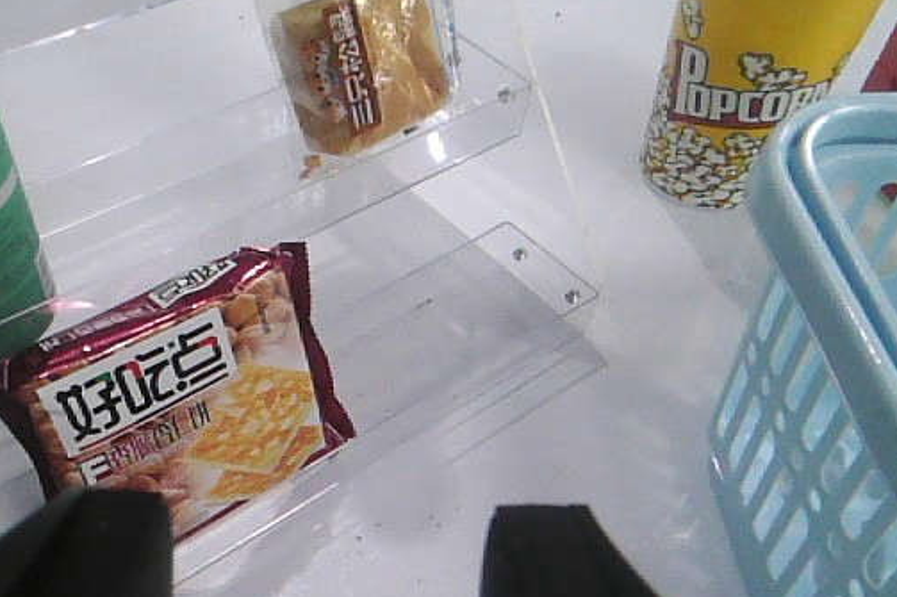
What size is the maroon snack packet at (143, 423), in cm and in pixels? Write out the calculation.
True size ≈ 13.5 cm
Edges: (38, 473), (318, 341)
Size in the image = √((318 - 38)² + (473 - 341)²) = 310 px
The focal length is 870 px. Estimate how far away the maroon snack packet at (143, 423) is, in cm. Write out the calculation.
Distance = focal length · true size / size in the image = 870 · 13.5 / 310 = 37.9 cm
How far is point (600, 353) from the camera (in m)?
0.513
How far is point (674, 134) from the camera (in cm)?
56.8
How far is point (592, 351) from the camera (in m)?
0.514
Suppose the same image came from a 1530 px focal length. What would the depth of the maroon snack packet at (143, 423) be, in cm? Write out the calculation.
Distance = focal length · true size / size in the image = 1530 · 13.5 / 310 = 66.6 cm
